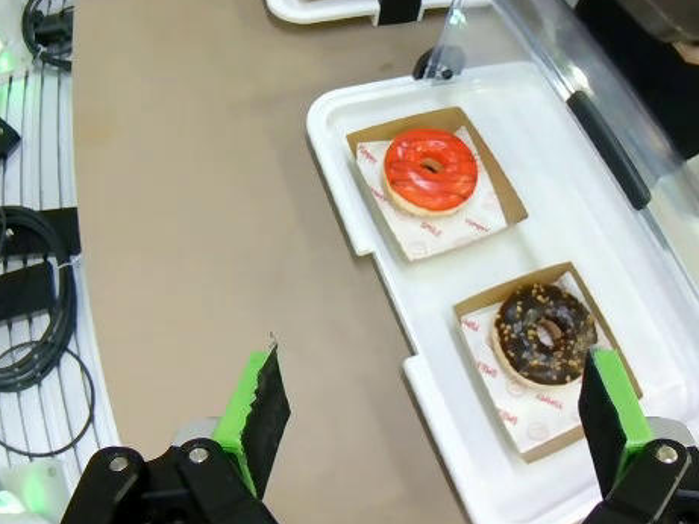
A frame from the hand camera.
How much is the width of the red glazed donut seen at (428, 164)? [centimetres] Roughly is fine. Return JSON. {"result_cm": 9}
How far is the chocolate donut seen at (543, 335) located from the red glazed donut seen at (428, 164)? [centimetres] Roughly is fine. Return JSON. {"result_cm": 19}
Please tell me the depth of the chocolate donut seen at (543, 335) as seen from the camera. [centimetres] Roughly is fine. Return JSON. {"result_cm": 45}
